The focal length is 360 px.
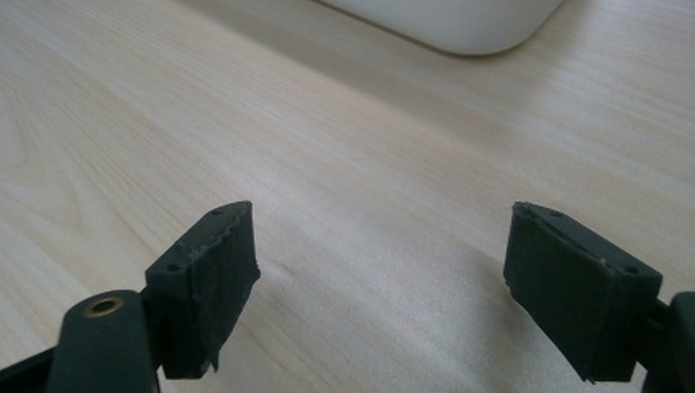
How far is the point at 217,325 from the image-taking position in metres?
0.07

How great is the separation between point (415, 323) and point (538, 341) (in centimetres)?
3.4

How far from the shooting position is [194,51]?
0.585ft

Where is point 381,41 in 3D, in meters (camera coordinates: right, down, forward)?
(0.017, -0.076, 0.173)

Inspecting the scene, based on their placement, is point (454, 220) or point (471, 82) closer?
point (454, 220)

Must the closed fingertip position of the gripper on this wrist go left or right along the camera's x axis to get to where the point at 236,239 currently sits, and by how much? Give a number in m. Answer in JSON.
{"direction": "left", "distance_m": 0.034}

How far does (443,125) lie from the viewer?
0.14m

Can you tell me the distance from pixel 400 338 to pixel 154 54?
17.7 cm

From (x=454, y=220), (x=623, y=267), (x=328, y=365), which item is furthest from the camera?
(x=454, y=220)

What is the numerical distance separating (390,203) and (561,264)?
6.0 cm

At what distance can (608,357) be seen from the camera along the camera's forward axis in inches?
2.56

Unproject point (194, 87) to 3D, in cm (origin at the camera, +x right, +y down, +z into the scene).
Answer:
(-7.0, -5.1, 16.4)

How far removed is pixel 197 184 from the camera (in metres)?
0.14

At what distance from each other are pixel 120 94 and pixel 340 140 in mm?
109

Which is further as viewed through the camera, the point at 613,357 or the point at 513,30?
the point at 513,30

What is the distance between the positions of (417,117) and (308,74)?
0.180 feet

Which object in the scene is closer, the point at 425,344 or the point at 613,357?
the point at 613,357

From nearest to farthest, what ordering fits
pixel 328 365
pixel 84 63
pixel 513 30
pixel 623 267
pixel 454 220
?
pixel 623 267, pixel 328 365, pixel 454 220, pixel 513 30, pixel 84 63

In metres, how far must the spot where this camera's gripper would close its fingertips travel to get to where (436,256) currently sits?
0.02

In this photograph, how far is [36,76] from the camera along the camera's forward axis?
0.577 feet

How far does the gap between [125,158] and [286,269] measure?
8.6 centimetres

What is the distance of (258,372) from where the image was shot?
9.9 centimetres

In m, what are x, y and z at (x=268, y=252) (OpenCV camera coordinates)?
(-0.026, 0.018, 0.118)

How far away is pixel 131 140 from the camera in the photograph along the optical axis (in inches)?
5.87

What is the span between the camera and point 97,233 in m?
0.13

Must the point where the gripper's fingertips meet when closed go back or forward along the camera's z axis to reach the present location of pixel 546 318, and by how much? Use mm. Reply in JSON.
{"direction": "back", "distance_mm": 34}

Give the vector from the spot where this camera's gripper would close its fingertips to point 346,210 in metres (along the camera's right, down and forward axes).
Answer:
(-0.009, -0.004, 0.012)
